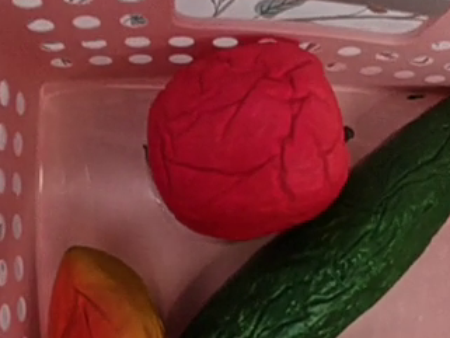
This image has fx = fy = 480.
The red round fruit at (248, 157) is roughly 0.058 meters across.
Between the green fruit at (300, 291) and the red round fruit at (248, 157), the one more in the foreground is the red round fruit.
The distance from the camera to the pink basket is 0.138 meters.
